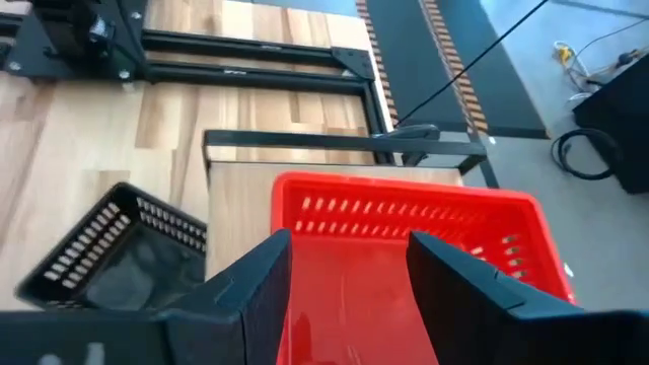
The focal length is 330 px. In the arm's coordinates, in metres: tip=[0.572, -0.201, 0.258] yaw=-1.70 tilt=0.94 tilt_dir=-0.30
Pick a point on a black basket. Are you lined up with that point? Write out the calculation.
Black basket: at (134, 229)
Going straight down, the gripper lands at: (273, 337)
Offset right in the picture ~ -0.150 m
Offset up in the picture ~ 0.093 m
Picture right, in the arm's axes = (cos(yaw), sin(yaw)) = (cos(-1.70), sin(-1.70)) = (-0.129, -0.992)
Picture up, in the arm's axes = (-sin(yaw), cos(yaw)) = (0.992, -0.129)
Move = offset right * picture right + offset up * picture up = -0.150 * (-0.129, -0.992) + 0.093 * (0.992, -0.129) = (0.112, 0.137) m
New position = tip + move = (0.572, -0.201) + (0.112, 0.137) = (0.684, -0.064) m
Length of the move = sqrt(0.112**2 + 0.137**2) = 0.177 m
Lined up (within 0.02 m)? 0.177 >= 0.02, so no
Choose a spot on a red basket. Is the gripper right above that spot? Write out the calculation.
Red basket: at (350, 216)
Going straight down, the gripper lands at: (273, 337)
Offset right in the picture ~ 0.023 m
Offset up in the picture ~ 0.046 m
Picture right, in the arm's axes = (cos(yaw), sin(yaw)) = (cos(-1.70), sin(-1.70)) = (-0.129, -0.992)
Picture up, in the arm's axes = (-sin(yaw), cos(yaw)) = (0.992, -0.129)
Move = offset right * picture right + offset up * picture up = 0.023 * (-0.129, -0.992) + 0.046 * (0.992, -0.129) = (0.043, -0.029) m
New position = tip + move = (0.572, -0.201) + (0.043, -0.029) = (0.615, -0.230) m
Length of the move = sqrt(0.043**2 + (-0.029)**2) = 0.052 m
Lined up (within 0.02 m)? 0.052 >= 0.02, so no
